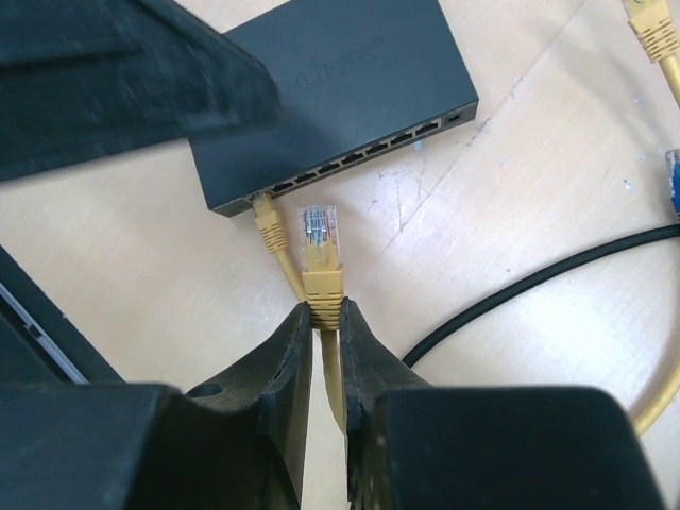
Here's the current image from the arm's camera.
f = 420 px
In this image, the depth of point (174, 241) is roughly 26.9 cm.
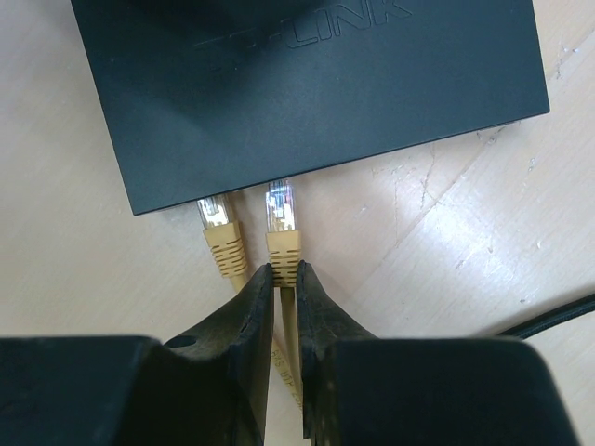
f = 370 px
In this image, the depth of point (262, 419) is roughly 9.8 cm.
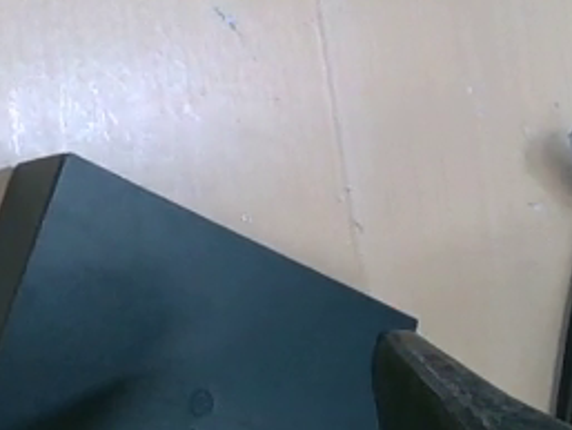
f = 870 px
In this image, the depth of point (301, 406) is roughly 18.8 cm.
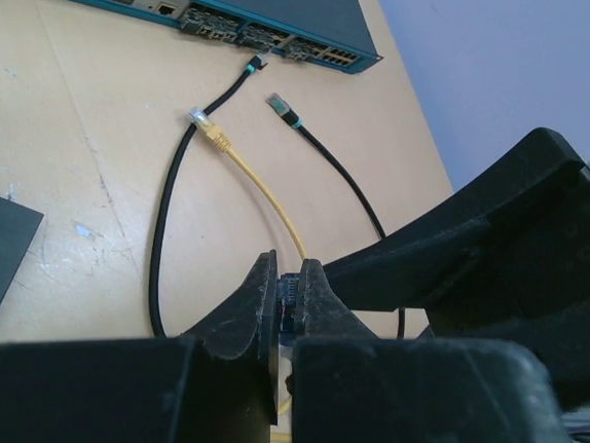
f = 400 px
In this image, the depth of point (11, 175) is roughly 23.8 cm.
